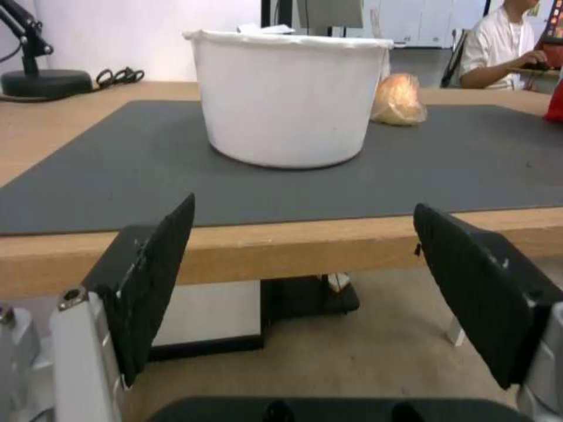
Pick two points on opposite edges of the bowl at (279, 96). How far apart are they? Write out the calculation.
Actual size ≈ 18.6 cm
Edge pixels: (199, 85), (371, 109)
Apparent size = √((371 − 199)² + (109 − 85)²) = 174 px
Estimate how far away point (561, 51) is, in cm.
140.9
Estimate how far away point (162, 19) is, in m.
0.724
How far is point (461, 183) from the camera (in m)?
0.291
